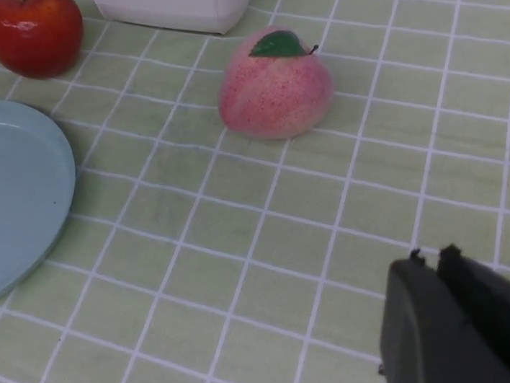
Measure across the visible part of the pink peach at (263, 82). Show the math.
Real size ≈ 7.3 cm
Endpoints: (233, 53), (310, 128)
Size in pixels = sqrt((310 - 233)^2 + (128 - 53)^2) = 107 px
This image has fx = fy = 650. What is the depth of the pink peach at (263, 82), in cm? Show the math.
Distance from the camera = focal length * real size / size in pixels = 650 * 7.3 / 107 = 44.3 cm
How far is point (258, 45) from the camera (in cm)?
43.2
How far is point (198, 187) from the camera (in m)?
0.466
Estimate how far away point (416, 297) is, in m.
0.094
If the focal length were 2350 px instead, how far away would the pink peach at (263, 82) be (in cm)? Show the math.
Distance from the camera = focal length * real size / size in pixels = 2350 * 7.3 / 107 = 160.3 cm
